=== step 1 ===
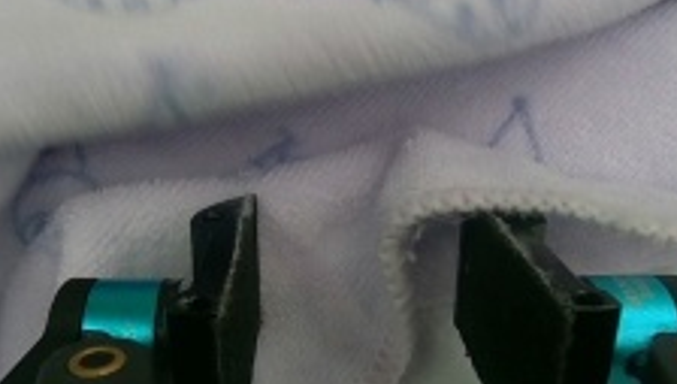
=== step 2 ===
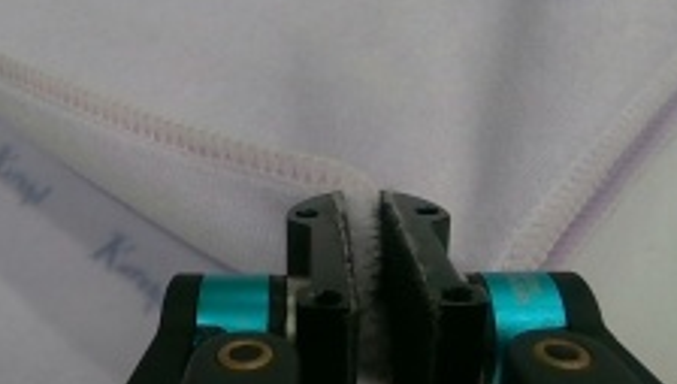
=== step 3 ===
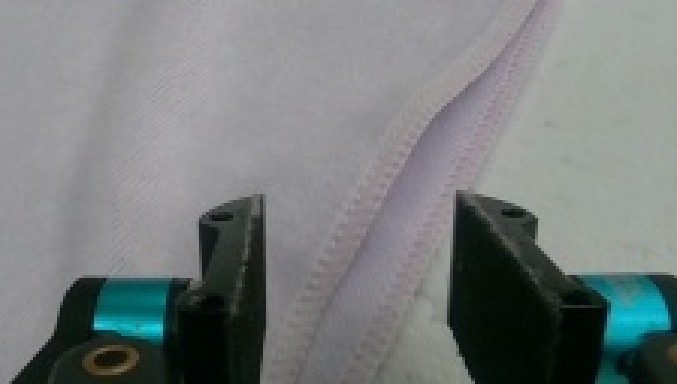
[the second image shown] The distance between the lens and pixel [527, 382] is 6.7 cm.
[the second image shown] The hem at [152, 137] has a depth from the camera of 14.4 cm.
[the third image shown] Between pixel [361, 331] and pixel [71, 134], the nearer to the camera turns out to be pixel [361, 331].
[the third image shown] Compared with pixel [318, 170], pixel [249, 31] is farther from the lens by 3.0 cm.
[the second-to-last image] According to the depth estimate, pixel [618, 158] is 16.0 cm from the camera.
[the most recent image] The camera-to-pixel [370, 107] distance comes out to 16.4 cm.
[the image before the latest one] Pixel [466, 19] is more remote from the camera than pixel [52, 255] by 2.9 cm.
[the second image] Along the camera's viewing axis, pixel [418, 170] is 15.0 cm out.
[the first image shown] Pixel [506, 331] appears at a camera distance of 9.2 cm.
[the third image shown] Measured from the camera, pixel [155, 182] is 14.9 cm away.
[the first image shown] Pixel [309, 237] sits 11.1 cm from the camera.
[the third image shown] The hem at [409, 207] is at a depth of 14.5 cm.
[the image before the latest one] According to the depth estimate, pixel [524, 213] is 13.7 cm from the camera.
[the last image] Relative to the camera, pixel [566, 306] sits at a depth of 7.3 cm.
